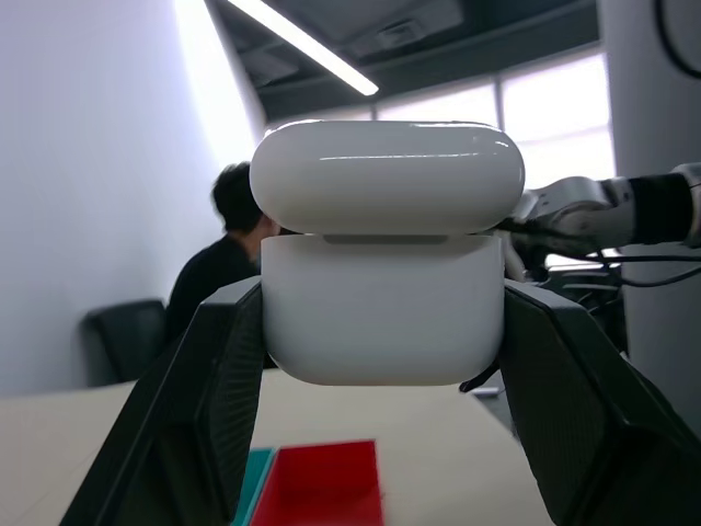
Prompt: How far into the scene is pixel (443, 151), counting from the camera? Round it.
Response: Around 7 centimetres

Prompt: Let me know the depth of pixel (416, 324). Round it.
Response: Around 9 centimetres

Prompt: Depth reading at pixel (283, 207)? Round it.
Response: Around 8 centimetres

Prompt: Say the depth of pixel (326, 379). Round it.
Response: Around 9 centimetres

Prompt: distance camera pixel (447, 265)
Round it.
Response: Around 8 centimetres

